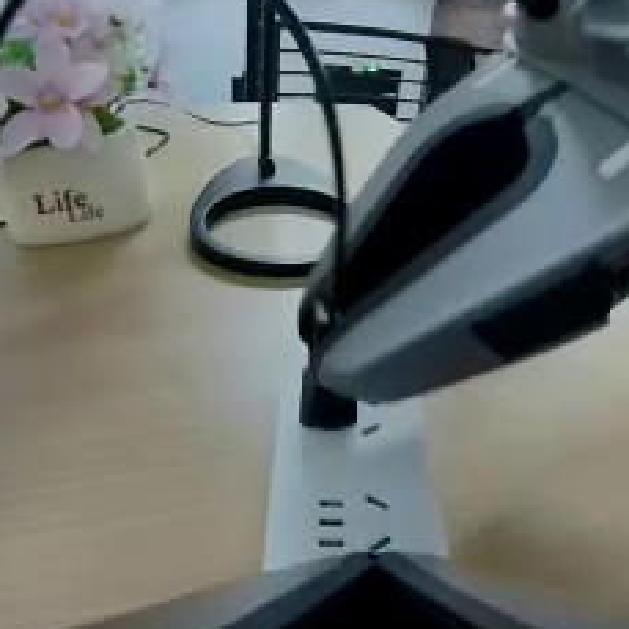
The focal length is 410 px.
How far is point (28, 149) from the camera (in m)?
0.239
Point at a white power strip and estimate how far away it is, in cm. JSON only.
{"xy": [355, 506], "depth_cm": 13.1}
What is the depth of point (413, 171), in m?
0.132
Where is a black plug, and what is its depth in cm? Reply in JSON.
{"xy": [330, 413], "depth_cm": 15.6}
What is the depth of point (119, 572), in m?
0.128
